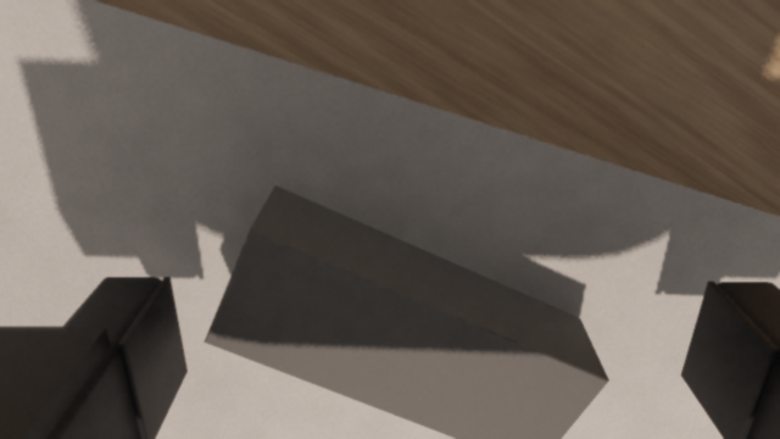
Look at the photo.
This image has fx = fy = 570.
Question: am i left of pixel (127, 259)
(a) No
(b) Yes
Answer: (a)

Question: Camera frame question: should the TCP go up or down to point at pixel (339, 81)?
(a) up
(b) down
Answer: (a)

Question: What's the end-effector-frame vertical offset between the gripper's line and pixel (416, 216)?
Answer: up by 0.6 inches

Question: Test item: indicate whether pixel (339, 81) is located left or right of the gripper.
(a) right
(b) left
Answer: (b)

